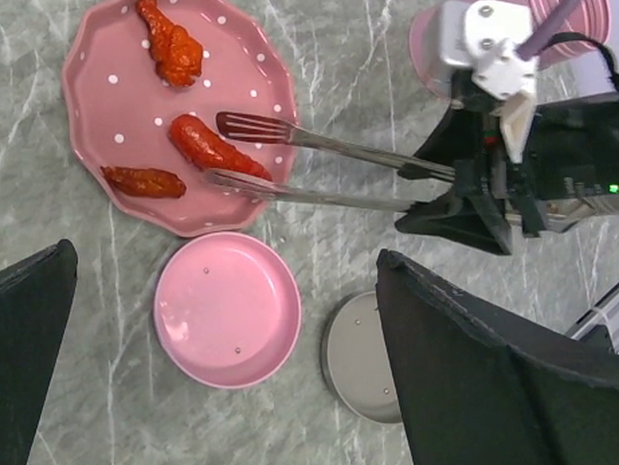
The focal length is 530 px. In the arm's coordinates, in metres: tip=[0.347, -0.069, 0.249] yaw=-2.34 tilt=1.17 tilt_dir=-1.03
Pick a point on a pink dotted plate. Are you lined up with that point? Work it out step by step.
Pink dotted plate: pixel (105, 113)
Spot straight below the gripper: (53, 288)
Gap right in the picture ≈ 0.022 m
Gap up in the picture ≈ 0.124 m
Picture right, in the arm's axes = (cos(yaw), sin(yaw)) = (cos(-2.34), sin(-2.34)) = (-0.696, -0.718)
Picture up, in the arm's axes = (-sin(yaw), cos(yaw)) = (0.718, -0.696)
Move = gap right × picture right + gap up × picture up = 0.022 × (-0.696, -0.718) + 0.124 × (0.718, -0.696) = (0.074, -0.102) m
New position = tip + move = (0.347, -0.069) + (0.074, -0.102) = (0.421, -0.171) m
Length of the move = √(0.074² + (-0.102)²) = 0.126 m
Lined up (within 0.02 m)? 0.126 ≥ 0.02, so no
